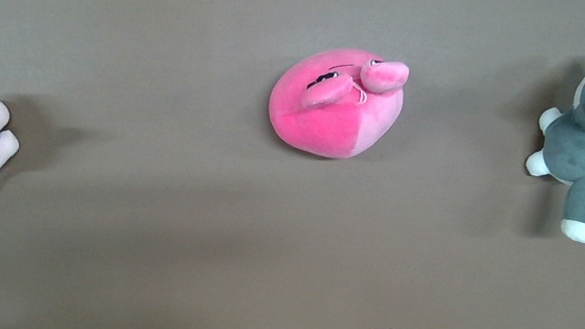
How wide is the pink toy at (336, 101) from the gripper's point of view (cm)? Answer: 17.3 cm
